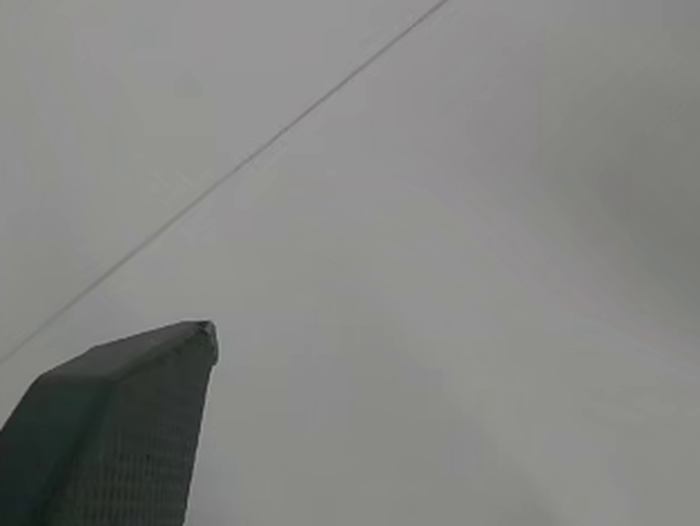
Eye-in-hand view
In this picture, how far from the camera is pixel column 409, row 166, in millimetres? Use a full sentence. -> Pixel column 409, row 166 sits 255 mm from the camera.
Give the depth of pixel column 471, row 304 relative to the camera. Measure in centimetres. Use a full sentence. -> Measured from the camera, pixel column 471, row 304 is 22.6 cm away.
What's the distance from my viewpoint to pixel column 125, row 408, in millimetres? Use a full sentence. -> Pixel column 125, row 408 has a depth from the camera of 77 mm.
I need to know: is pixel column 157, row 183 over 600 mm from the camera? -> No.
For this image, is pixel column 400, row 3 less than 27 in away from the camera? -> Yes.
